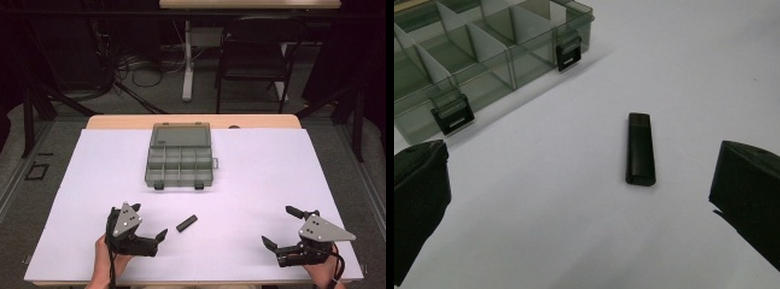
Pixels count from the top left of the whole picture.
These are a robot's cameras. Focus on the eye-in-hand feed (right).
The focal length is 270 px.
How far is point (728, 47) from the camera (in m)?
0.28
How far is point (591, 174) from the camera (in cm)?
18.1
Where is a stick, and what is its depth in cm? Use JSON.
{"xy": [640, 148], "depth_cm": 18.3}
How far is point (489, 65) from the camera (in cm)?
20.4
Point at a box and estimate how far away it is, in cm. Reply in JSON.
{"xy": [452, 55], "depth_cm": 26.3}
